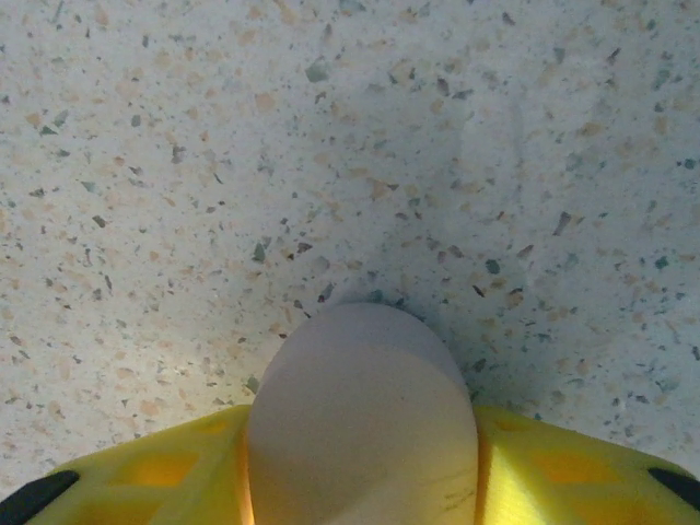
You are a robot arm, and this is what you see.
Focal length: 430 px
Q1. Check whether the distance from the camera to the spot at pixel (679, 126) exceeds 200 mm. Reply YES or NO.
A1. NO.

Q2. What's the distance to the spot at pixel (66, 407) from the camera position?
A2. ~103 mm.

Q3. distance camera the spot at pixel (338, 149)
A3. ~83 mm.

